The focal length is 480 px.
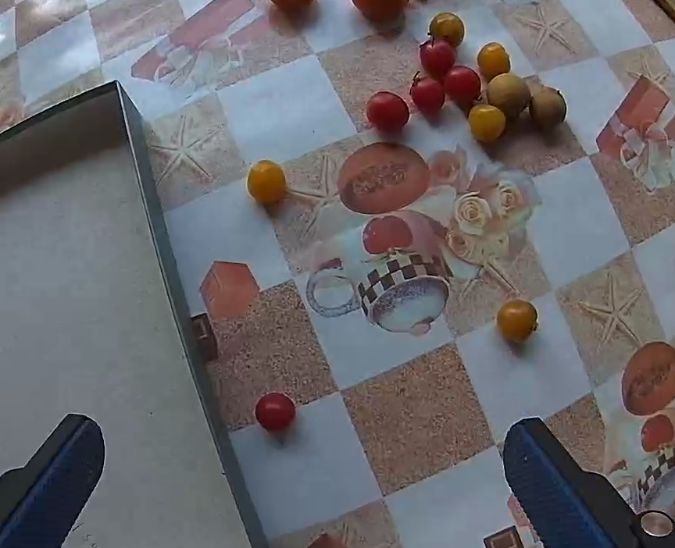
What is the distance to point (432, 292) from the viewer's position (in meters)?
0.254

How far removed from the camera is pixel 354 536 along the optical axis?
228 millimetres

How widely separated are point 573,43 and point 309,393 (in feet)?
0.971

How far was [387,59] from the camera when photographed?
0.281 m

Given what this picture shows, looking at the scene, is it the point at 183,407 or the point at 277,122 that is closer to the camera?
the point at 183,407

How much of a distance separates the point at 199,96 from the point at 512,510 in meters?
0.303

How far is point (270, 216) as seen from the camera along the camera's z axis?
26.1 cm

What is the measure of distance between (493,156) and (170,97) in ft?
0.658

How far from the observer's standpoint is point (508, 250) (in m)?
0.258

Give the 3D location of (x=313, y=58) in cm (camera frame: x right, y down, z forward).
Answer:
(-1.3, -13.5, 28.1)

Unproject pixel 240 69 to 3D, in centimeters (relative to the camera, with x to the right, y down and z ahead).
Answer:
(-5.9, -12.9, 27.9)

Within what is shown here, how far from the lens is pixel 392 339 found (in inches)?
9.82

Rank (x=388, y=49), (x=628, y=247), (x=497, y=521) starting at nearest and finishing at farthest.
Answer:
(x=497, y=521), (x=628, y=247), (x=388, y=49)

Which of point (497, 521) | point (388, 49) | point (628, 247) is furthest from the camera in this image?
point (388, 49)

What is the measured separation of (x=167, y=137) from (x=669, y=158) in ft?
1.098

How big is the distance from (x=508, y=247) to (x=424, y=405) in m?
0.098

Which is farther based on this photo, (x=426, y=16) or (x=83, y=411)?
(x=426, y=16)

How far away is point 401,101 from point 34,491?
250 millimetres

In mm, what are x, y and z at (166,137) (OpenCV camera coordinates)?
(-102, -83, 270)

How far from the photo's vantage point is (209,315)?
0.822 feet

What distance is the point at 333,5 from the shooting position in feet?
0.950

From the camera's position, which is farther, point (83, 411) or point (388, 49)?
point (388, 49)

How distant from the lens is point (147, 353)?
0.796 feet
